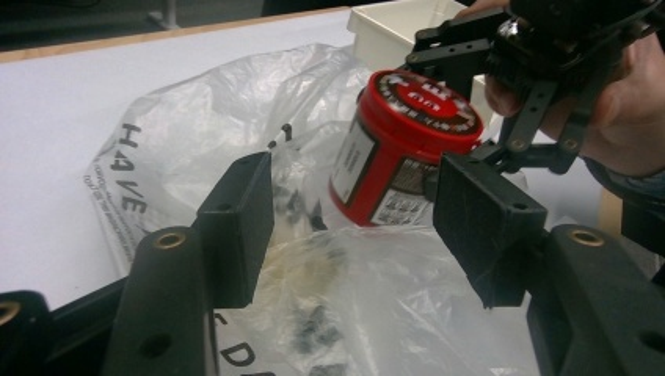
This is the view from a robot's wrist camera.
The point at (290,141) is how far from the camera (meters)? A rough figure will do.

Roughly 0.19 meters.

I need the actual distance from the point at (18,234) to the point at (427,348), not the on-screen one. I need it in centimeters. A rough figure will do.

About 24 centimeters.

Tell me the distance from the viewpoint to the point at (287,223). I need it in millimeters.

Close to 171 millimeters.

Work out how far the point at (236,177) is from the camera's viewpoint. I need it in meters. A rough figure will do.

It's 0.09 meters away.

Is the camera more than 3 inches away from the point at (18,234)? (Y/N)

Y

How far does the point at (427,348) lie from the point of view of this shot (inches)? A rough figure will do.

Maybe 5 inches.

